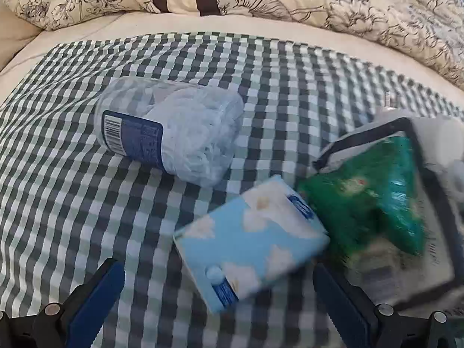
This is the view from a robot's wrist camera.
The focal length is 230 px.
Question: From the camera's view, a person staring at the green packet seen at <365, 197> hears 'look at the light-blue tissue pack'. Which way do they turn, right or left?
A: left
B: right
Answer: A: left

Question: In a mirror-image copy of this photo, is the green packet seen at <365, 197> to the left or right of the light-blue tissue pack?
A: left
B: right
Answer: A: left

